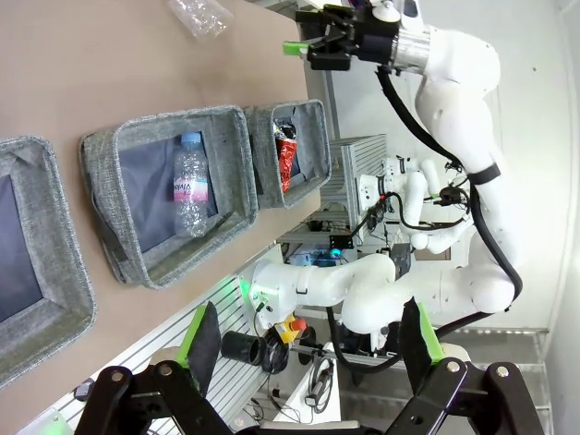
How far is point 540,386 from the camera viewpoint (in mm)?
2288

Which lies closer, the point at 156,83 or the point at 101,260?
the point at 101,260

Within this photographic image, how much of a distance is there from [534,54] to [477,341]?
3023 millimetres

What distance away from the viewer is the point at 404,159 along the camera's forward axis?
8.563 feet

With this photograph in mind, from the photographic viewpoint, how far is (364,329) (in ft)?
2.56

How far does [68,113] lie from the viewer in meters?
0.36

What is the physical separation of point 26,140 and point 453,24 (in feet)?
11.11

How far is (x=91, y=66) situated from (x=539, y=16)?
3.55 meters

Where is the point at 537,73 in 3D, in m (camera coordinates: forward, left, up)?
(2.268, -2.252, 1.330)

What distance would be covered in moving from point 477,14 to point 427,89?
3002 millimetres

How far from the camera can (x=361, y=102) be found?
126.63 inches

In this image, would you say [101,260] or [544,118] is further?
[544,118]

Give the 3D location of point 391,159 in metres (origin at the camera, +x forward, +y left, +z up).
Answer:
(2.485, -0.778, 0.450)

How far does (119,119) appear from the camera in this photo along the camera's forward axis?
0.43 m

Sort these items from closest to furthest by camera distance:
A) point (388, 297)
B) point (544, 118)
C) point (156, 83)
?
point (156, 83), point (388, 297), point (544, 118)

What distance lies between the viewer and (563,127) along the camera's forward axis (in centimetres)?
227.8

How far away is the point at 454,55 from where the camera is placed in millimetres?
418

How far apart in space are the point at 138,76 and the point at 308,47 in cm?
26.4

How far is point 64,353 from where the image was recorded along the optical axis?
347mm

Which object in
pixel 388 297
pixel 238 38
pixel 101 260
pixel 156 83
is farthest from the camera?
pixel 388 297

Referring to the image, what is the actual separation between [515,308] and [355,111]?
2750mm

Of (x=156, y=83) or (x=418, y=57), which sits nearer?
(x=418, y=57)

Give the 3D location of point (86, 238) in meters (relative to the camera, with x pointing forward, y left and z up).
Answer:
(0.393, 0.273, -0.027)
